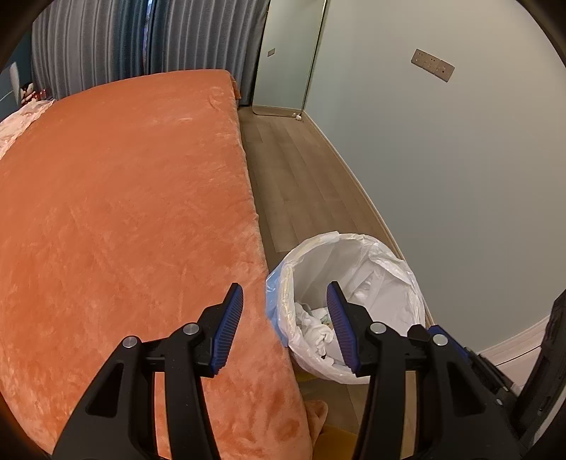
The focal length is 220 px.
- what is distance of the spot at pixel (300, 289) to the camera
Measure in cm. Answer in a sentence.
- Measured from the camera, the spot at pixel (300, 289) is 44.8 centimetres away.
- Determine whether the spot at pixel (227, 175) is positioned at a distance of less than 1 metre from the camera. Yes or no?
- yes
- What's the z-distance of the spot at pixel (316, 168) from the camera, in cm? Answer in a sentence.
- The distance between the lens and the spot at pixel (316, 168) is 140.7 centimetres.
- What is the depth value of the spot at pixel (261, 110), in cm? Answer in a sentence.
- The distance between the lens and the spot at pixel (261, 110) is 180.9 centimetres.
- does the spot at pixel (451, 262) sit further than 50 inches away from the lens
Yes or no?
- no
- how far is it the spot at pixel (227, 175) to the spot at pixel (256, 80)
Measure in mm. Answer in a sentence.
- Measured point to point, the spot at pixel (227, 175) and the spot at pixel (256, 80) are 1652 millimetres apart.
